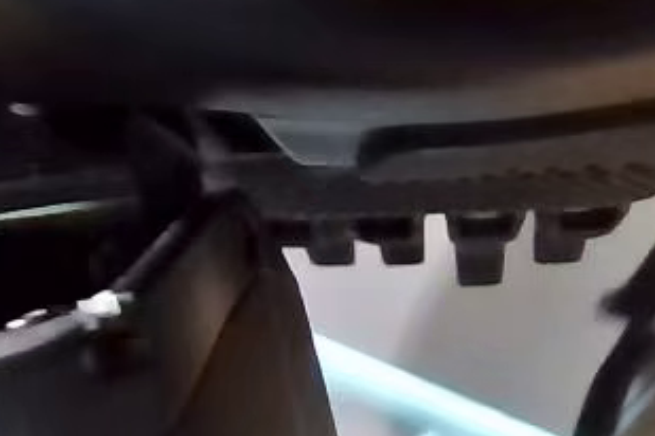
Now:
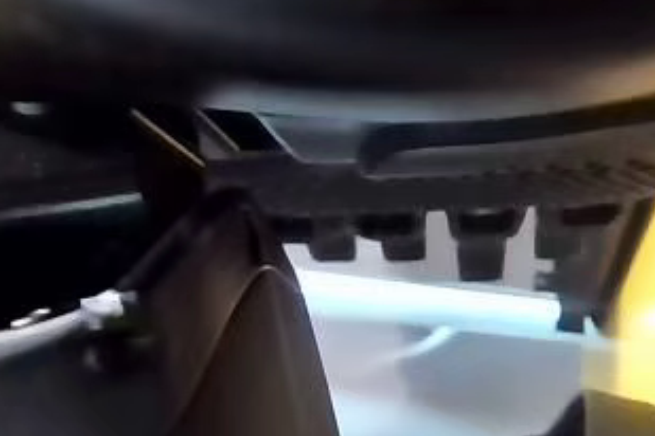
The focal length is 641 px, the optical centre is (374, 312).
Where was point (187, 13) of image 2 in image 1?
moved
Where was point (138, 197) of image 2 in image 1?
on the gripper
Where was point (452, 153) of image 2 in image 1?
on the gripper
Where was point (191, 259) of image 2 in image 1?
on the gripper
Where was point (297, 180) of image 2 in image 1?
on the gripper
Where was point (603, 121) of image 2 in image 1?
on the gripper
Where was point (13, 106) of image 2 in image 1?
on the gripper
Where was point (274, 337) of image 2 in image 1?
on the gripper
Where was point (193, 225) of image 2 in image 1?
on the gripper
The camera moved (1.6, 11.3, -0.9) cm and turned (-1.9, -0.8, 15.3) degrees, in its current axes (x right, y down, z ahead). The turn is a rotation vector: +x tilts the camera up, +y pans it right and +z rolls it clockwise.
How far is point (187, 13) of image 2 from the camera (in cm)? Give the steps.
Match in image 1: it moved, so can't triangulate
Estimated depth ≈ 5.6 cm
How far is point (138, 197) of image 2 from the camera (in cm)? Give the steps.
Match in image 1: it moves with the camera, so can't triangulate
Estimated depth ≈ 6.5 cm
